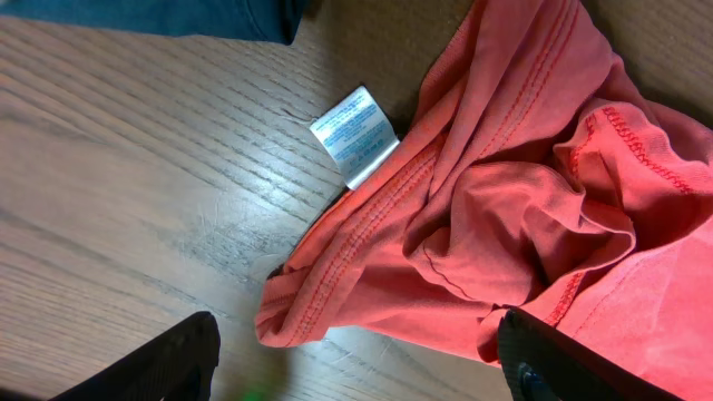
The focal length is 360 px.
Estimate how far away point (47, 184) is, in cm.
18.3
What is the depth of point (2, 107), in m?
0.168
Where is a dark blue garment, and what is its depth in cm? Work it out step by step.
Location: (251, 20)
Edges: (51, 21), (299, 21)
Span in pixels = 299 - 51 = 248 px
Physical span ≈ 8.5 cm
Distance = focal length × physical span / span in pixels = 360 × 8.5 / 248 = 12.3 cm
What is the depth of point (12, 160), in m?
0.178
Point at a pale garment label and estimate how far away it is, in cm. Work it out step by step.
Location: (352, 129)
Edges: (335, 107), (377, 166)
Span in pixels = √((377 - 335)² + (166 - 107)²) = 72 px
Physical span ≈ 3.3 cm
Distance = focal length × physical span / span in pixels = 360 × 3.3 / 72 = 16.5 cm
